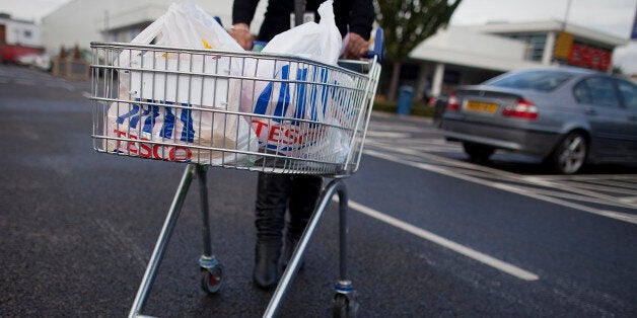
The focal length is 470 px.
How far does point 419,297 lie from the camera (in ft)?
7.78

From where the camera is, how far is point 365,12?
2.09m

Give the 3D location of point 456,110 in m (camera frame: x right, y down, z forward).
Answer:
(2.09, -0.73, 7.07)

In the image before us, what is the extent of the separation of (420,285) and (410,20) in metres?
21.7

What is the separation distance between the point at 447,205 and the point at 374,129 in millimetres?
8051

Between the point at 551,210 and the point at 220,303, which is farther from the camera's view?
the point at 551,210

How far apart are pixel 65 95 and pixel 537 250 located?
1398 cm

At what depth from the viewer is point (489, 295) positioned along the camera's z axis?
8.18ft

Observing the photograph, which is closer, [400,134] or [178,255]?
[178,255]

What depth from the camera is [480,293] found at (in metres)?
2.50

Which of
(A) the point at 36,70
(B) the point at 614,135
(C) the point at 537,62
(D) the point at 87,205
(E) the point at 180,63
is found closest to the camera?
(E) the point at 180,63

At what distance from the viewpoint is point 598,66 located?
47031 millimetres

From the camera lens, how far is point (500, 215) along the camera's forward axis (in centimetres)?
425

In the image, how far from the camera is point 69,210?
10.6ft

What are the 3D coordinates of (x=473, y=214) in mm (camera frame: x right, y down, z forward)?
(1380, 493, 4180)

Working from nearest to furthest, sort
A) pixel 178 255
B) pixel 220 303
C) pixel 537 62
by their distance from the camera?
pixel 220 303
pixel 178 255
pixel 537 62

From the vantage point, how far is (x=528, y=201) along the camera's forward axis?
495cm

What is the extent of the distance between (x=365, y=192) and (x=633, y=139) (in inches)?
203

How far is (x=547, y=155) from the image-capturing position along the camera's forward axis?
6.47 meters

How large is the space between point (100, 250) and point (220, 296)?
0.85 m

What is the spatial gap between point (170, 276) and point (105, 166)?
2921 millimetres

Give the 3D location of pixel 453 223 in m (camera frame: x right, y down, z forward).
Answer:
(1.11, 0.53, 3.83)
